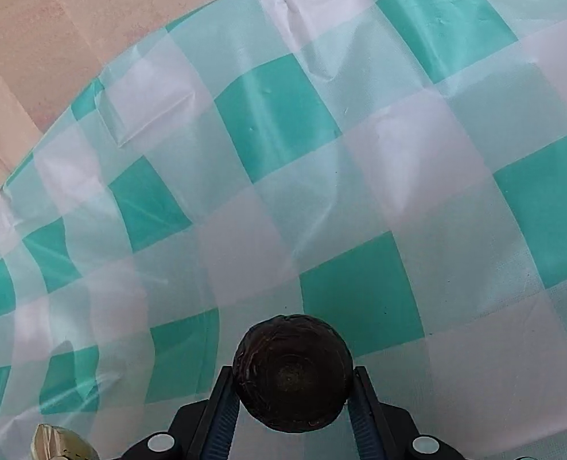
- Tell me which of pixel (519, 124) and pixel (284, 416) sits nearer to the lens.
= pixel (284, 416)
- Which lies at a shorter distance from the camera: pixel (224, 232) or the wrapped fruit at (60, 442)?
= wrapped fruit at (60, 442)
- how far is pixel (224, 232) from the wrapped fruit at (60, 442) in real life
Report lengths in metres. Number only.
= 0.150
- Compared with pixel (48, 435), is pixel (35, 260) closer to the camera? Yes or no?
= No
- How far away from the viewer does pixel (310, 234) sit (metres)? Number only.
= 0.192
